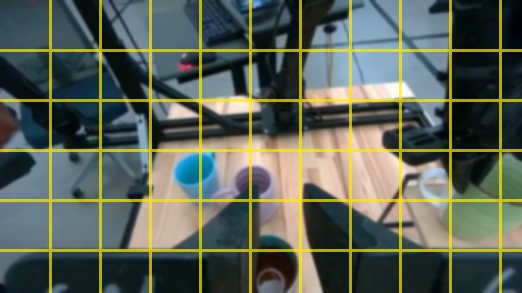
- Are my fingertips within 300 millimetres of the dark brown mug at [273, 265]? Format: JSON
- {"estimate": false}
